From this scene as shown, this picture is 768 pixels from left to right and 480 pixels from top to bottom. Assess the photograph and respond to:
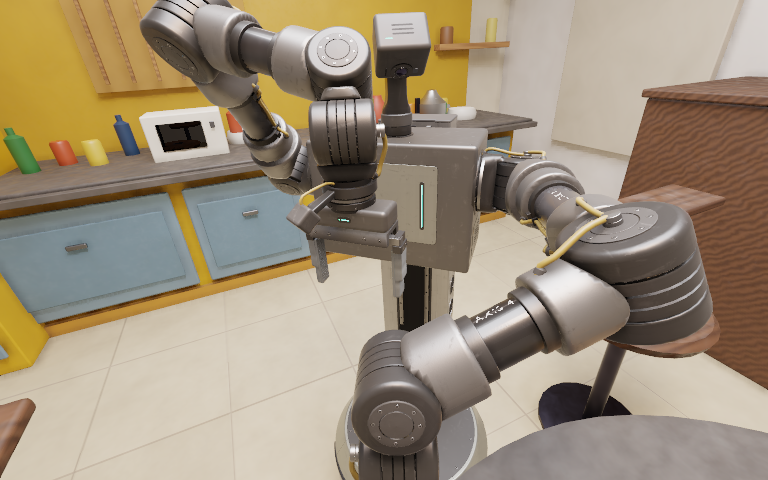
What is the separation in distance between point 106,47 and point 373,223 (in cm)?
281.0

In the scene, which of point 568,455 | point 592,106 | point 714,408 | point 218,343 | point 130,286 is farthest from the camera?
point 592,106

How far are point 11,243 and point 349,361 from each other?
6.201 feet

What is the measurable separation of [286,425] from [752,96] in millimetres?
2369

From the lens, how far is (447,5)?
3042mm

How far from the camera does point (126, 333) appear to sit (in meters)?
2.10

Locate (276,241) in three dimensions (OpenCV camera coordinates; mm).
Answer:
(-758, 11, 2409)

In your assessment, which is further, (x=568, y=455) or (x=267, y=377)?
(x=267, y=377)

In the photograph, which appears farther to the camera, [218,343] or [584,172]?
[584,172]

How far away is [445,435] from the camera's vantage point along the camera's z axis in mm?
1187

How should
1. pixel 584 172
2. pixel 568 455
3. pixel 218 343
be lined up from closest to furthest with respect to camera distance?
pixel 568 455 → pixel 218 343 → pixel 584 172

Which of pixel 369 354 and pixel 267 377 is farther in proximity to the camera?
pixel 267 377

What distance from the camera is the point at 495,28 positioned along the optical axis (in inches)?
126.53

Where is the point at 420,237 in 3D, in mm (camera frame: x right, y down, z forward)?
(77, -5, 718)

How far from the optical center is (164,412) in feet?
5.27

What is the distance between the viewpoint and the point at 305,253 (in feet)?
8.40

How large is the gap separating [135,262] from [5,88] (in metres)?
1.38

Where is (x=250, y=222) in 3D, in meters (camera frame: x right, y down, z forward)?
(-0.890, -0.117, 2.278)

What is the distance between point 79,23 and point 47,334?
1.93 metres

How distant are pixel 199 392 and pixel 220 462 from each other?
0.42 m

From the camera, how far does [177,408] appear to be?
5.325ft

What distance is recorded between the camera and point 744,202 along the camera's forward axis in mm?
1475

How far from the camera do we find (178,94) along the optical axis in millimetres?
2511
